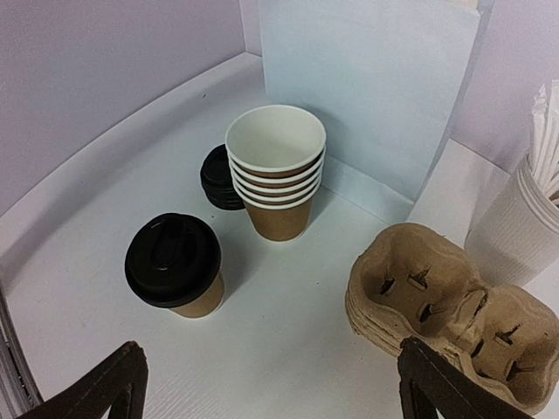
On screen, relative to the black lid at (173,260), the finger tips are lower.
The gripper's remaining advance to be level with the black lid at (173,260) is 132 mm.
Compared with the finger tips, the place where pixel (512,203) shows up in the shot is higher.
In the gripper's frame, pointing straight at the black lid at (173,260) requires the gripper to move down.
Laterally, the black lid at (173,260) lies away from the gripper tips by 80 mm left.
